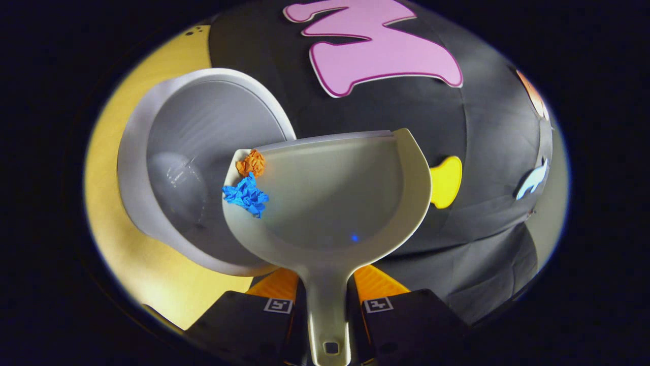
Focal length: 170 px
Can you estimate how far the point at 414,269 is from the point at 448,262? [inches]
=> roughly 8 inches
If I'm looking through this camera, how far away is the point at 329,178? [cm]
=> 17 centimetres or so.
